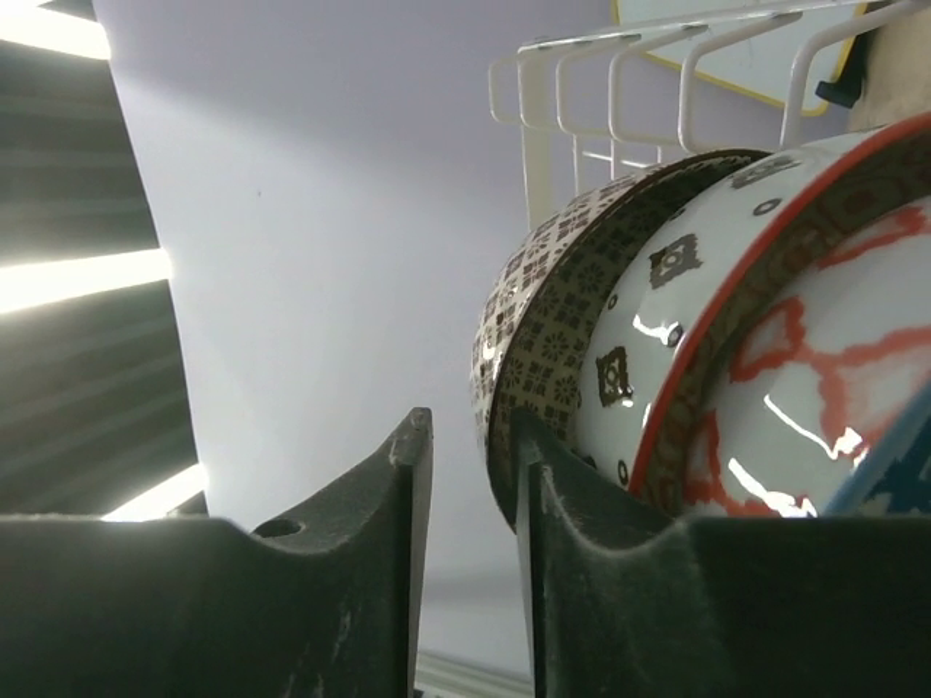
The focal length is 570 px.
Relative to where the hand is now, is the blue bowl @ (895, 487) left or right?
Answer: right
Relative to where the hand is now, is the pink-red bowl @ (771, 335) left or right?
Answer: right
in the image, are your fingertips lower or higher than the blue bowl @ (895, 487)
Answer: higher
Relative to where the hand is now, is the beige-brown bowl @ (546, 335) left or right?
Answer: right
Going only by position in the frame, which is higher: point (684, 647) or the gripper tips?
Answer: the gripper tips
